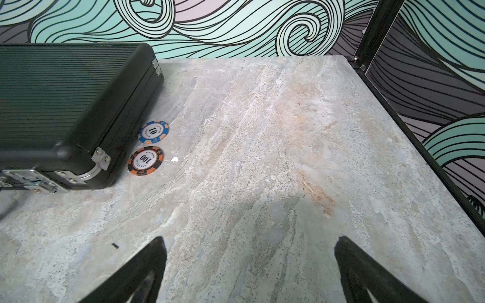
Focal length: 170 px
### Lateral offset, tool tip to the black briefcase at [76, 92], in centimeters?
20.2 to the left

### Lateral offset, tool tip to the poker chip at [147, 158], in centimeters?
12.3 to the left

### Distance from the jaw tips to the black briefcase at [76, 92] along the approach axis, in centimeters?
14.4

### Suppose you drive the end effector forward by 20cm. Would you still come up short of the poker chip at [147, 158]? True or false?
false

